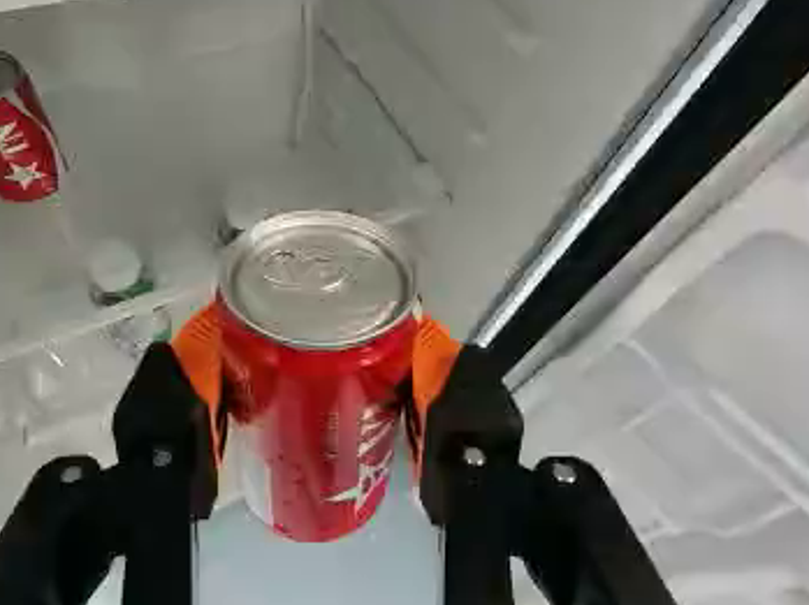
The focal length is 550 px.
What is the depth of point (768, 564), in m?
0.283
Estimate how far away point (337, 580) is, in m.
0.644
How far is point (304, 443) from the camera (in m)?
0.151
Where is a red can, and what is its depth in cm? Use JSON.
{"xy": [318, 318], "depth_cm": 13.8}
